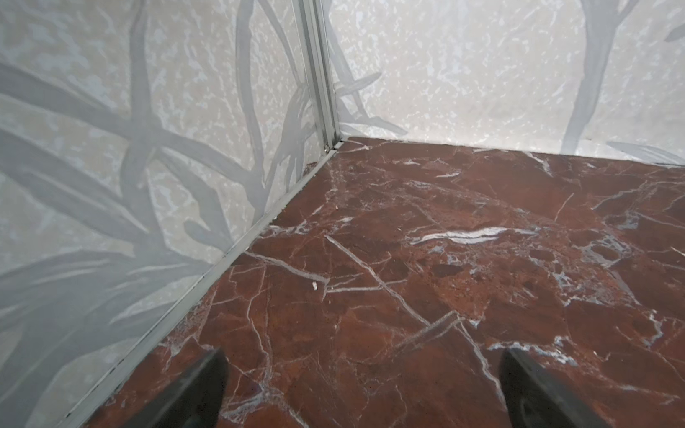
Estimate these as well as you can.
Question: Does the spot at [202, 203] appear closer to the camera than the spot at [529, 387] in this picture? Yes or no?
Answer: No

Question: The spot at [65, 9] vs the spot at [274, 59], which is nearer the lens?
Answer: spot at [65, 9]

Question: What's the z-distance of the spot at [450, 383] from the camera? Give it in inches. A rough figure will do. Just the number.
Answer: 7

